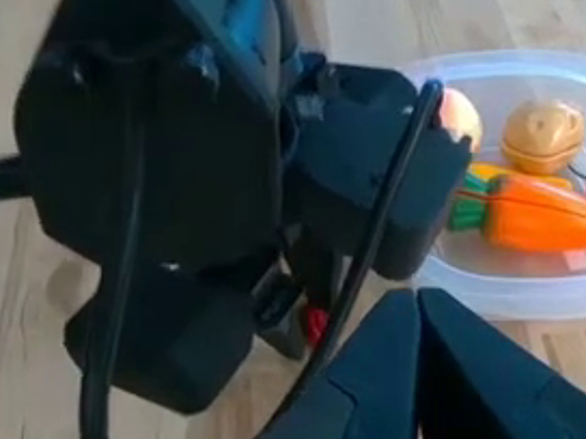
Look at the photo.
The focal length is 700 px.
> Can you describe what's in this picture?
A black robotic gripper with cables hangs over a light wooden surface, next to a clear plastic container holding colorful toy-like food.
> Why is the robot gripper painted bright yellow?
It isn't yellow; it's black.
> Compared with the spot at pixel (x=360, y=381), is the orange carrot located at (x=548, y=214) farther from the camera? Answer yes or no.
Yes.
